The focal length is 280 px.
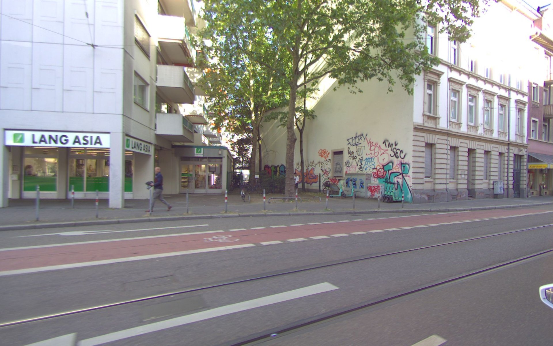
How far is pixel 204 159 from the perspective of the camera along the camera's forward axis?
22296 millimetres

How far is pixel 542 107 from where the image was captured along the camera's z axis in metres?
27.0

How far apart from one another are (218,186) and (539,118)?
30377mm

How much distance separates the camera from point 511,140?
23.0 meters

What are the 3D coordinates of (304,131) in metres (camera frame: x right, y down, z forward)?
(2.31, -3.80, 25.75)

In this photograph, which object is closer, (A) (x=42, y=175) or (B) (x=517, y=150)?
(A) (x=42, y=175)

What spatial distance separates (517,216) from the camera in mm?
11171

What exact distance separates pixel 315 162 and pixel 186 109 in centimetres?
1208

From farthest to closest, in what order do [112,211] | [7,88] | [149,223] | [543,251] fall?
[7,88], [112,211], [149,223], [543,251]

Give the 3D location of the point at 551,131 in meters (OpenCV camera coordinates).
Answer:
(27.03, -4.13, 28.14)

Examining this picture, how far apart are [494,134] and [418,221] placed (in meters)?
17.9

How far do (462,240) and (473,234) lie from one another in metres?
0.84

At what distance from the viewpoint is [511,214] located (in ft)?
38.3

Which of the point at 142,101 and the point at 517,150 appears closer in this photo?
the point at 142,101

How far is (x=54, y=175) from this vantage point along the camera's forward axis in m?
16.0

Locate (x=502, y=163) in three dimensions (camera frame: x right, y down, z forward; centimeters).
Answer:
(1805, -93, 2289)

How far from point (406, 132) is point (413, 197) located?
3723 millimetres

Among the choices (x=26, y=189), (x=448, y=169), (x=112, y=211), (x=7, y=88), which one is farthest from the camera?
(x=448, y=169)

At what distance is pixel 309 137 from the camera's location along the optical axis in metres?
25.1

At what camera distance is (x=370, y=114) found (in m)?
19.1

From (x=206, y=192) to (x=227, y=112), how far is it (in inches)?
472

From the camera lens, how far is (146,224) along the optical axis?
353 inches

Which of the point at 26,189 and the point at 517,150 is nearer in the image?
the point at 26,189
